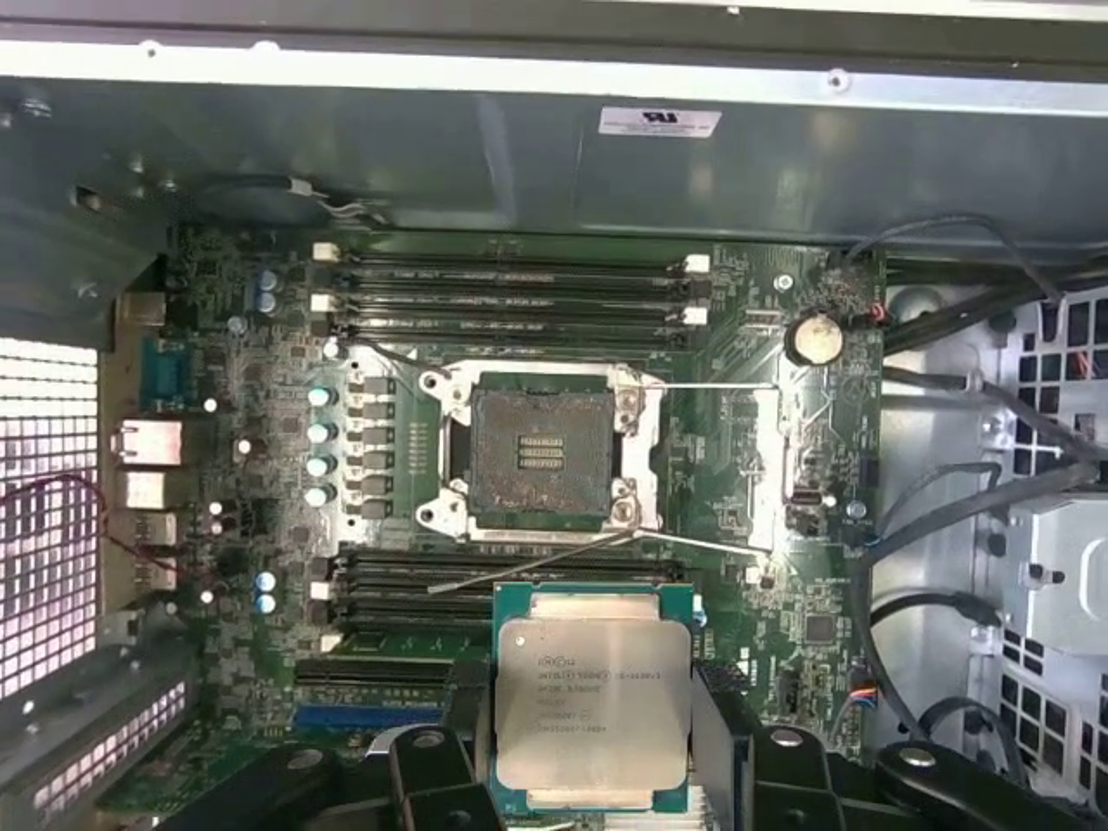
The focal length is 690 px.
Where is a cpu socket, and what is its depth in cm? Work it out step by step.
Pixel: (544, 442)
Edges: (440, 449), (647, 455)
Size in the image = √((647 − 440)² + (455 − 449)²) = 207 px
Real size ≈ 8.6 cm
Depth = focal length × real size ÷ size in the image = 690 × 8.6 ÷ 207 = 28.7 cm
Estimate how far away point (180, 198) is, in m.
0.244
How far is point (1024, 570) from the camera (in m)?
0.214
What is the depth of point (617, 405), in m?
0.287
